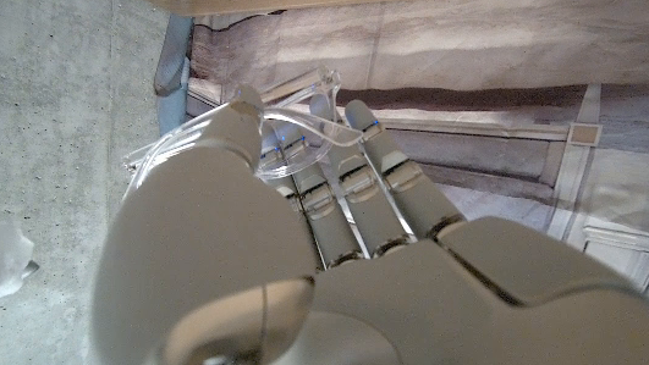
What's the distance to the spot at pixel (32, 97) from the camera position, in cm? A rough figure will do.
Depth: 58 cm.

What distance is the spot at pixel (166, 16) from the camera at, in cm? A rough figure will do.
Around 80 cm.

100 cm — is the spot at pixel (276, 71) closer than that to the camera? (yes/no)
Yes

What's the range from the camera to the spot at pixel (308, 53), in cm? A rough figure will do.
About 61 cm.

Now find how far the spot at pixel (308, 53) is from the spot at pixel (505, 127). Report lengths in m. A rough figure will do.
Around 0.40 m, point to point.

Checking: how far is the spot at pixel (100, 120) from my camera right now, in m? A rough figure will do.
About 0.70 m from the camera.

